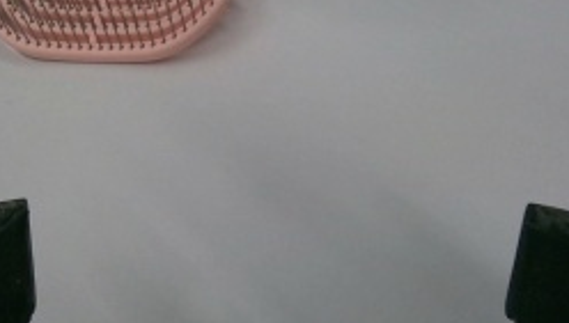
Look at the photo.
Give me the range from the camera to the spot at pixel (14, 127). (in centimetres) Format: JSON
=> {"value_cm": 18.8}
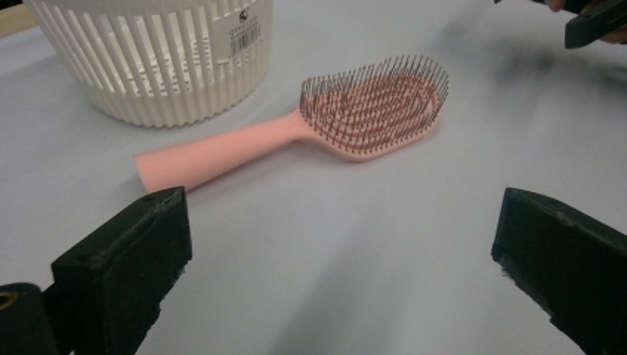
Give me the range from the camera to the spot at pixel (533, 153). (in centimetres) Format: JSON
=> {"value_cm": 25.5}
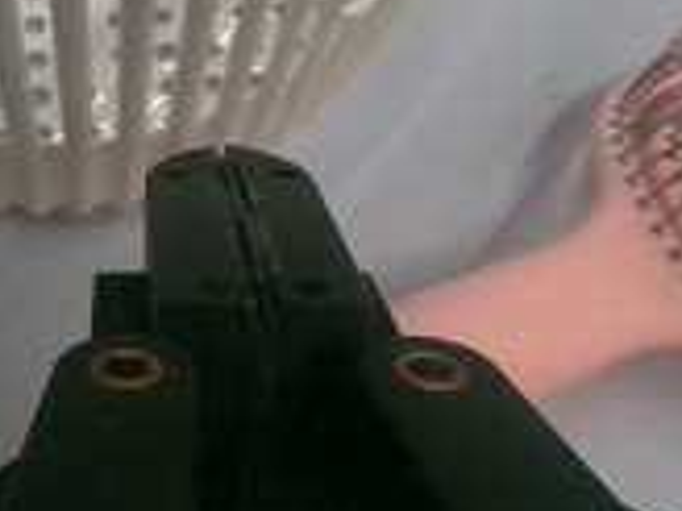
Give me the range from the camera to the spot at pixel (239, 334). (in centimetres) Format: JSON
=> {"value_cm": 7.7}
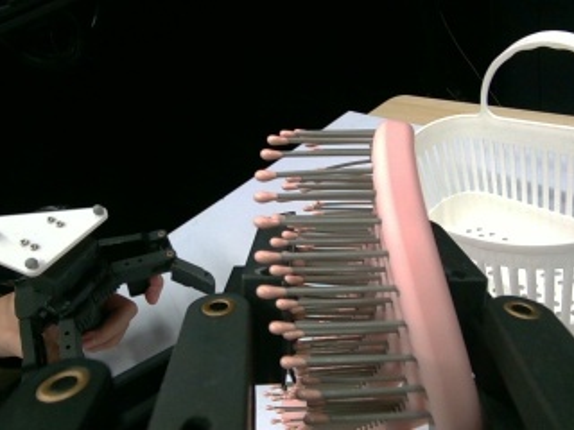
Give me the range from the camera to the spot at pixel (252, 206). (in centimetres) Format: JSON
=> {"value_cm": 50.1}
